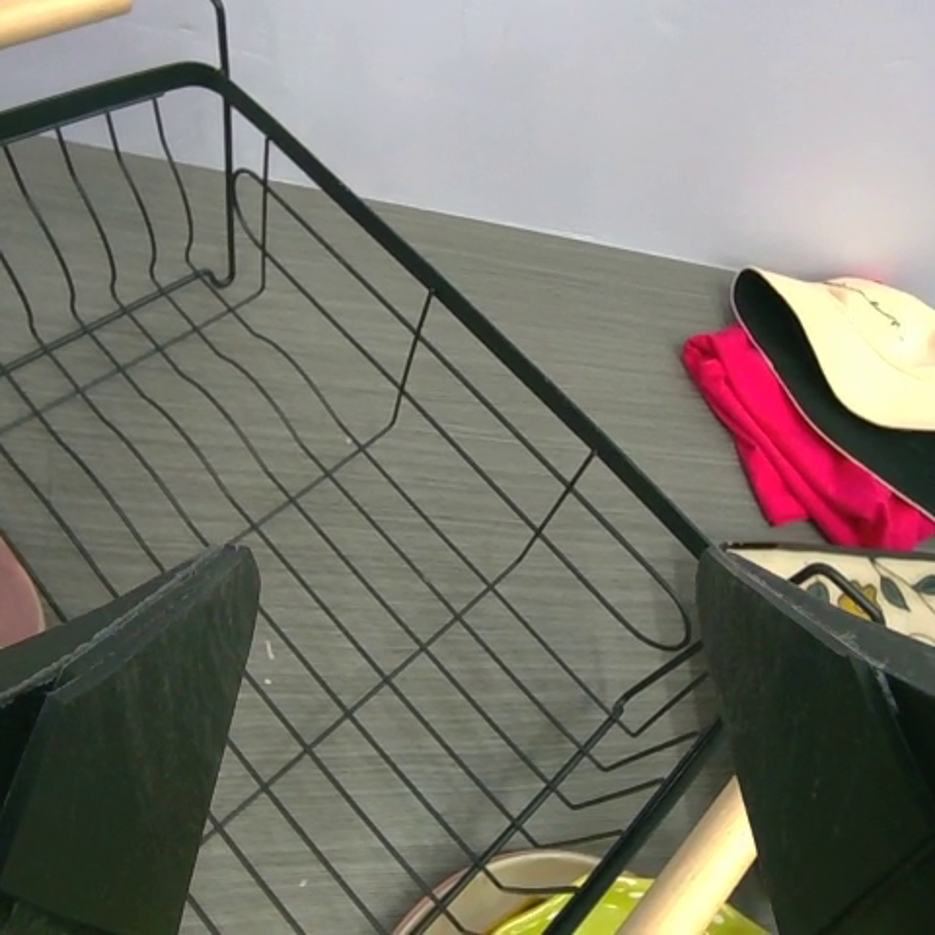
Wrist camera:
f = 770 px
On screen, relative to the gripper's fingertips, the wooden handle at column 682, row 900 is lower.
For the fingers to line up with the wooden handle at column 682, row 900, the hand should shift 6 centimetres to the right.
